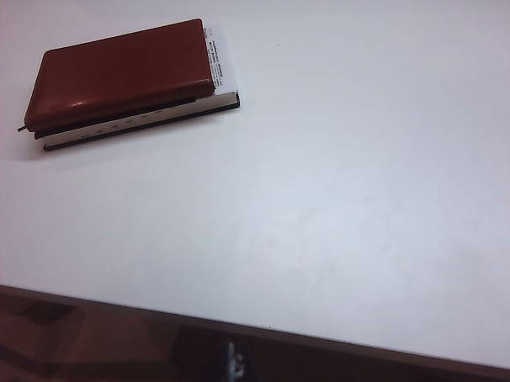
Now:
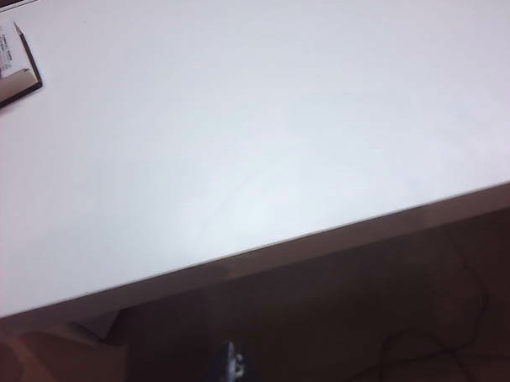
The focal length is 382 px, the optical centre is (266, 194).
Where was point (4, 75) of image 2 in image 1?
[216, 93]
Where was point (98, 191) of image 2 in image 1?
[281, 239]
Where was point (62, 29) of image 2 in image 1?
[258, 46]
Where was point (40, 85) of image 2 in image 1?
[238, 105]
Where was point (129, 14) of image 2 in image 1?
[321, 54]
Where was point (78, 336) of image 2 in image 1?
hidden
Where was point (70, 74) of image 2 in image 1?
[264, 104]
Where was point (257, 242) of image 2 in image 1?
[405, 347]
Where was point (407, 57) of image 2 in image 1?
out of view
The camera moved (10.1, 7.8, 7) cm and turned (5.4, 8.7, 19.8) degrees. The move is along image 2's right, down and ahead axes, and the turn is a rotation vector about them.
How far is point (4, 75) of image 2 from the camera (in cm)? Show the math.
Match in image 1: (216, 93)
Lens distortion: small
Without the rotation = (216, 93) rotated by (-5.4, -8.7, -19.8) degrees = (132, 160)
Shift in x = 132 - 4 = 128 px
Pixels from centre = 132 - 266 = -134 px
Depth = (focal length × move right - pixels from centre × move ahead) / shift = (382 × 10.1 - (-134) × 7) / 128 = (3858.2 - (-938)) / 128 = 4796.2 / 128 = 37.5 cm
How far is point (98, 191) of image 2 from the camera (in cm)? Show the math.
Match in image 1: (281, 239)
Lens distortion: small
Without the rotation = (281, 239) rotated by (-5.4, -8.7, -19.8) degrees = (245, 278)
Shift in x = 245 - 98 = 147 px
Pixels from centre = 245 - 266 = -21 px
Depth = (focal length × move right - pixels from centre × move ahead) / shift = (382 × 10.1 - (-21) × 7) / 147 = (3858.2 - (-147)) / 147 = 4005.2 / 147 = 27.2 cm
